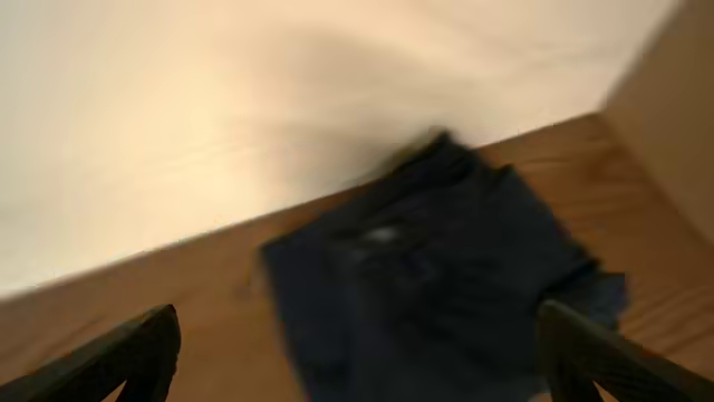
### How far is the garment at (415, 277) from the end of the gripper fingers?
28.5 centimetres.

